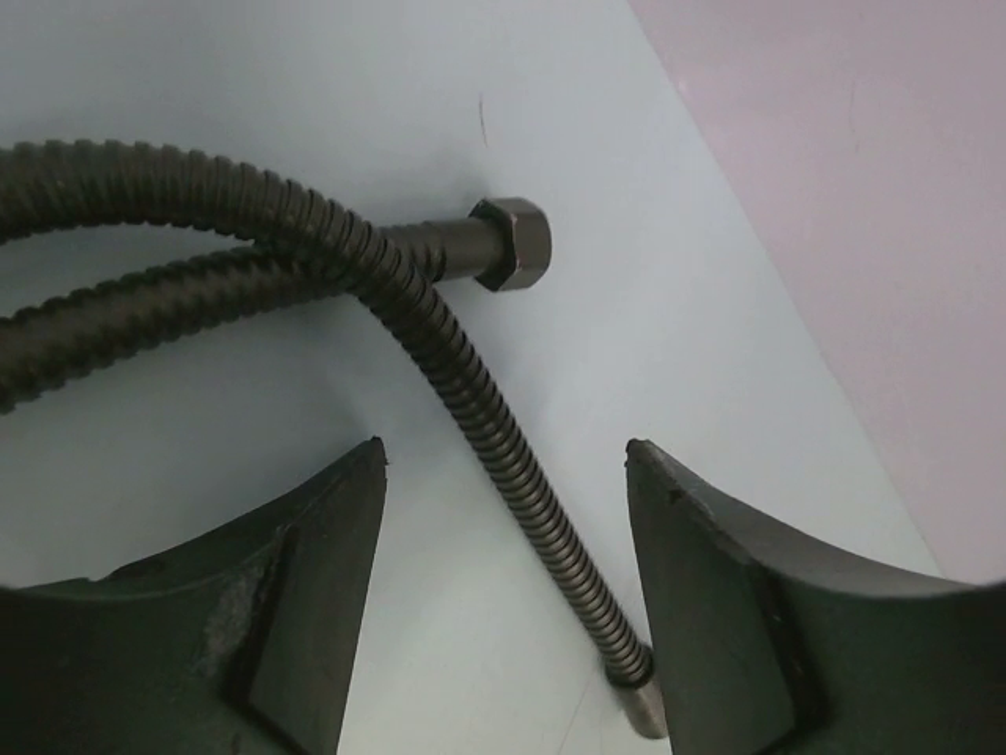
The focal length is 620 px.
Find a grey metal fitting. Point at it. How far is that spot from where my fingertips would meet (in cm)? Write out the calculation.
Where the fingertips would meet: pixel (500, 455), depth ≈ 14.9 cm
Grey metal fitting: pixel (522, 224), depth ≈ 15.9 cm
Ahead = object depth − fingertip depth = 15.9 − 14.9 = 1.0 cm
Right of the fingertips ≈ 0.5 cm
Down from the fingertips ≈ -5.9 cm
Straight-line distance = √(ahead² + right² + down²) = √(1.0² + 0.5² + (-5.9)²) = 6.0 cm
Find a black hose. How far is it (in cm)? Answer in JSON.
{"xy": [57, 184], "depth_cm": 9.4}
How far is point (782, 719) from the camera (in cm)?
6.9
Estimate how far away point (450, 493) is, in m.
0.169
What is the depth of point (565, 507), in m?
0.197
